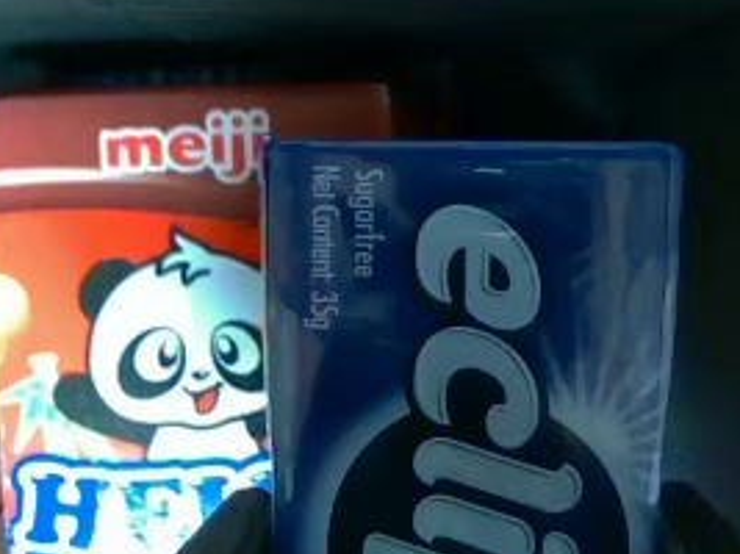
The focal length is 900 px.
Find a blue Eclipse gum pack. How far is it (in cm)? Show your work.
Pixel: (472, 433)
Edges: (272, 437), (661, 437)
Size in pixels = 661 - 272 = 389 px
Actual size ≈ 3.4 cm
Depth = focal length × actual size / size in pixels = 900 × 3.4 / 389 = 7.9 cm
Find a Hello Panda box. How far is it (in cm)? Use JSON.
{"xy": [128, 403], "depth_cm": 12.6}
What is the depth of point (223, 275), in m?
0.127
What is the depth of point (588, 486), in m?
0.079
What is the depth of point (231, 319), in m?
0.127
